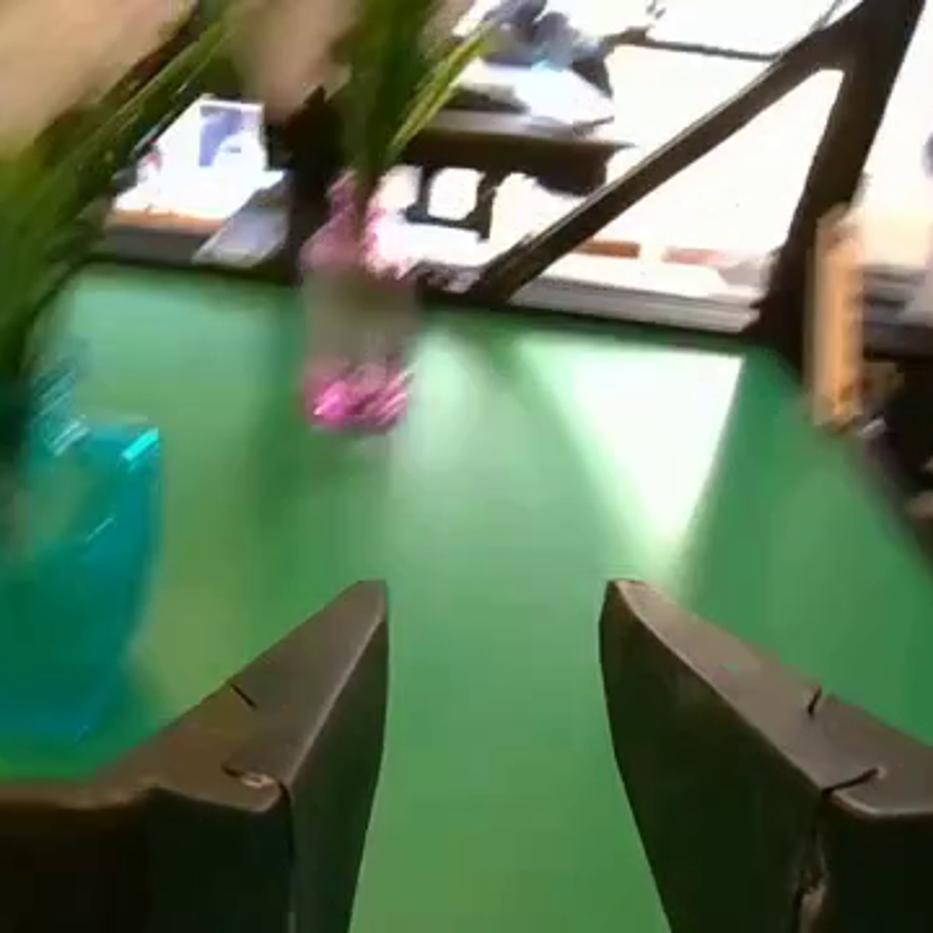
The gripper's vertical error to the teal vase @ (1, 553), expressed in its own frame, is 5 cm down.
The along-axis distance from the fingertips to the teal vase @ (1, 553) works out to 12 cm.
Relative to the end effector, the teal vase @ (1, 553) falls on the left.
